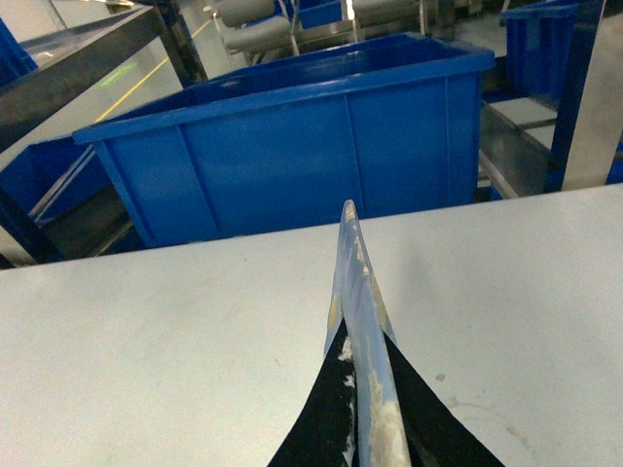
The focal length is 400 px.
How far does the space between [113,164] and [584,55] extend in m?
0.486

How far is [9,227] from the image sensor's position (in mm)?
470

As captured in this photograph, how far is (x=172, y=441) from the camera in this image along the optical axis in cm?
26.7

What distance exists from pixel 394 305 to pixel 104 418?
23.9 cm

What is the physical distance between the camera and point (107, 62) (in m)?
0.770

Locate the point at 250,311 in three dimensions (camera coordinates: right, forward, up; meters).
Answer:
(-0.060, 0.344, -0.061)

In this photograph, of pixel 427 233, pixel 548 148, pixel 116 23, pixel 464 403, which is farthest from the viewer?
pixel 116 23

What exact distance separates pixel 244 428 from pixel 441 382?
0.135m

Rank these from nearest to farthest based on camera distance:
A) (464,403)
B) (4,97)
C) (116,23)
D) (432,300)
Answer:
(464,403) → (432,300) → (4,97) → (116,23)

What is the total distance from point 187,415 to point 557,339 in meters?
0.263

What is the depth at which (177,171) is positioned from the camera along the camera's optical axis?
1.533 feet

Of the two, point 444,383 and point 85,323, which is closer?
point 444,383

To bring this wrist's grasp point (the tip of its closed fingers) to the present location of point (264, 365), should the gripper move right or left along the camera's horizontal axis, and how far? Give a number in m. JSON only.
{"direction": "left", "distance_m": 0.050}

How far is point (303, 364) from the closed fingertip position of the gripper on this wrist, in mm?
204

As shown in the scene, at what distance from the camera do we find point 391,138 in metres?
0.417

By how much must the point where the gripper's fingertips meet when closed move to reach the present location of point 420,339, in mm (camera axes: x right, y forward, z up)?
(65, 185, -48)

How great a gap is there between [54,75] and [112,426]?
24.07 inches

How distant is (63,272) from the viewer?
450mm

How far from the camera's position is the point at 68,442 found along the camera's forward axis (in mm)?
285

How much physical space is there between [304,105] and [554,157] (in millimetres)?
251

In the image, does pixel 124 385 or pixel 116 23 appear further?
pixel 116 23

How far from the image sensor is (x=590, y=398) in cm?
22.9

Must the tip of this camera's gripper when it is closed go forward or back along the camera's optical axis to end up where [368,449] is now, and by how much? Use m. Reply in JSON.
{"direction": "back", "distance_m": 0.033}

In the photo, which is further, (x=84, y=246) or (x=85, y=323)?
(x=84, y=246)

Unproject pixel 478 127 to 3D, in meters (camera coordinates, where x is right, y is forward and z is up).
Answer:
(0.168, 0.409, 0.121)

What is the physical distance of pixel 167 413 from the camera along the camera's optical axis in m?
0.286

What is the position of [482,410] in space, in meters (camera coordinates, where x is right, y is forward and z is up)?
(0.101, 0.238, -0.103)
